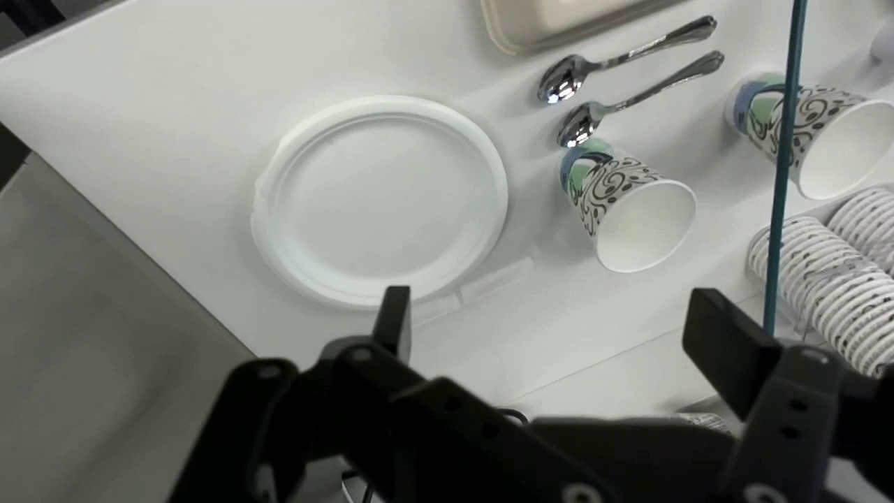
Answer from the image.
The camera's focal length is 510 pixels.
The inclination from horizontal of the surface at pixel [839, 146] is 5°.
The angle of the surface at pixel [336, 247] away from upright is 89°.
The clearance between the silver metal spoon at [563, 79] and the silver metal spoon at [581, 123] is 0.8 inches.
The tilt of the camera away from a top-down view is 40°.
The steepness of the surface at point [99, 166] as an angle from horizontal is 0°.
